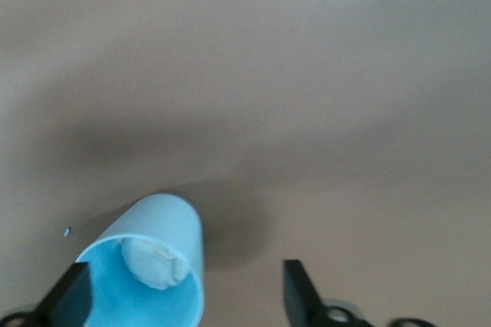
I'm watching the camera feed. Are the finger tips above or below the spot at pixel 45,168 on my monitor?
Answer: Below
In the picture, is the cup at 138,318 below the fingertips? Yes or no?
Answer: Yes
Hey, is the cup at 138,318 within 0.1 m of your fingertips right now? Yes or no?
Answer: Yes
